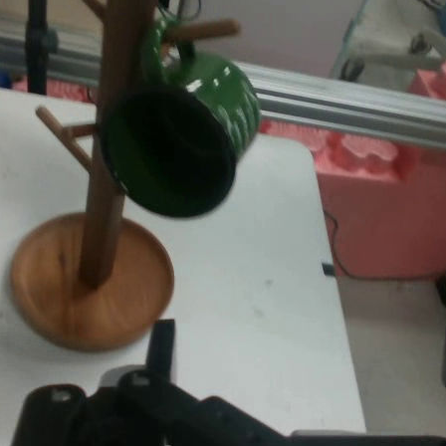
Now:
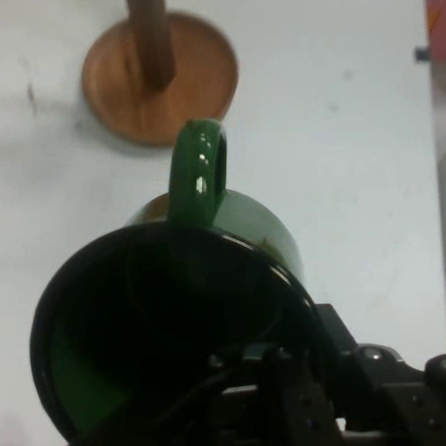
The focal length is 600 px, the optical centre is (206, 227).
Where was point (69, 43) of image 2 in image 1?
out of view
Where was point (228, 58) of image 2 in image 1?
[164, 266]
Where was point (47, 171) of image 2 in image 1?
out of view
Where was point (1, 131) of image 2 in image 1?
out of view
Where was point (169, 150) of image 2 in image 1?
[99, 357]
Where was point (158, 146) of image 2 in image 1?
[87, 351]
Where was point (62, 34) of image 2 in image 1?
out of view
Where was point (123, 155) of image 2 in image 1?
[48, 357]
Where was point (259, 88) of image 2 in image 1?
[191, 297]
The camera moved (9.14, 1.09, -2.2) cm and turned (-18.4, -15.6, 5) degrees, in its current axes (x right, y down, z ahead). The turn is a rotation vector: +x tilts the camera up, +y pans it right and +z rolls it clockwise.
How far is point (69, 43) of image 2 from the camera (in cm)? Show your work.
Match in image 1: out of view, so can't triangulate
Estimated depth ≈ 61.7 cm
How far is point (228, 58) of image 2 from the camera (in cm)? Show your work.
Match in image 1: (164, 266)
Lens distortion: small
Corrected for the turn = (164, 266) rotated by (18.4, 15.6, -5) degrees = (327, 64)
Disparity in x = 327 − 228 = 99 px
Pixels from centre = 327 − 206 = 121 px
Depth = (focal length × move right − pixels from centre × move ahead) ÷ disparity = (600 × 9.14 − 121 × (-2.2)) ÷ 99 = (5484 − (-266.2)) ÷ 99 = 5750.2 ÷ 99 = 58.1 cm
